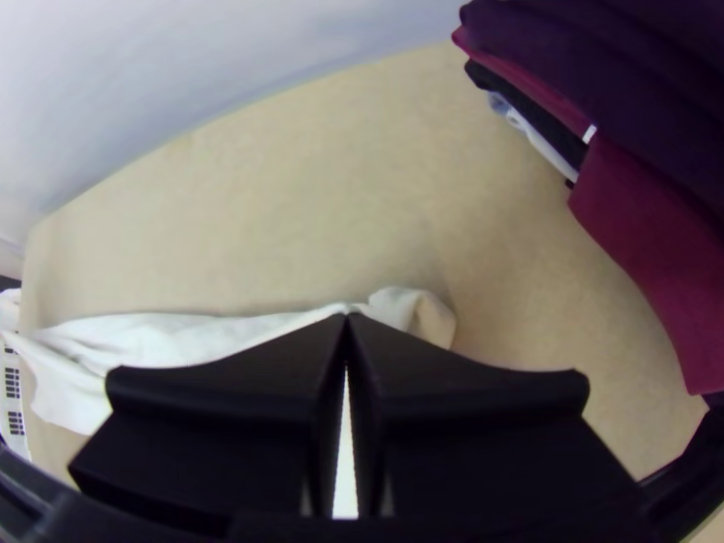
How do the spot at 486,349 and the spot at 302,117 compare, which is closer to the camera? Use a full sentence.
Weighing the spot at 486,349 against the spot at 302,117 for camera distance, the nearer is the spot at 486,349.
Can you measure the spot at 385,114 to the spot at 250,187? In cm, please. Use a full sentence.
The 3D distance between the spot at 385,114 and the spot at 250,187 comes to 12.0 centimetres.
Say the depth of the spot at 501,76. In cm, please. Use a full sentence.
The depth at the spot at 501,76 is 13.3 centimetres.
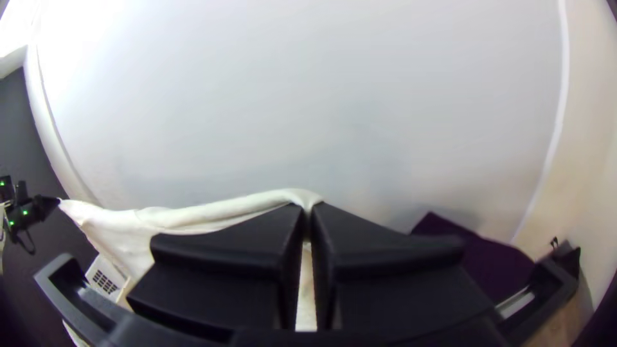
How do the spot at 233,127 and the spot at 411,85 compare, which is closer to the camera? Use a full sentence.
Weighing the spot at 233,127 against the spot at 411,85 for camera distance, the nearer is the spot at 411,85.
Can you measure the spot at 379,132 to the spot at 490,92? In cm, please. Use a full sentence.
The 3D distance between the spot at 379,132 and the spot at 490,92 comes to 25.7 centimetres.
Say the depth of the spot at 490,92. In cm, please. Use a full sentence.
The depth at the spot at 490,92 is 32.1 centimetres.
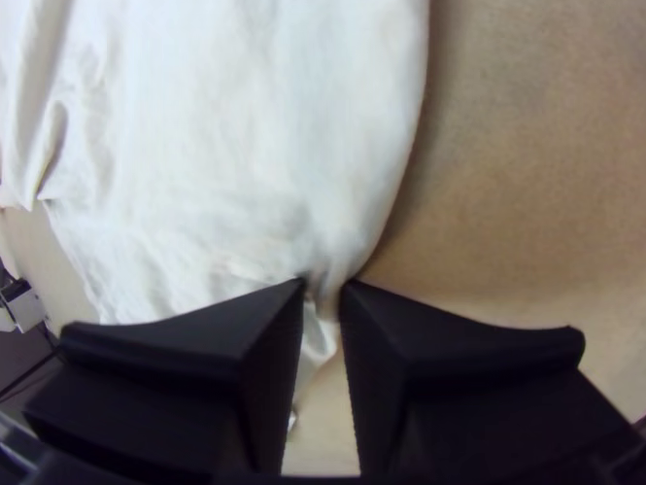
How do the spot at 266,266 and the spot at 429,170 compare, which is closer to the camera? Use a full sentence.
Weighing the spot at 266,266 against the spot at 429,170 for camera distance, the nearer is the spot at 429,170.
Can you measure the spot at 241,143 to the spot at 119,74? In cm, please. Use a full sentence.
The 3D distance between the spot at 241,143 and the spot at 119,74 comes to 7.4 centimetres.
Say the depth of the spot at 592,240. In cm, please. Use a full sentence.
The depth at the spot at 592,240 is 7.6 centimetres.
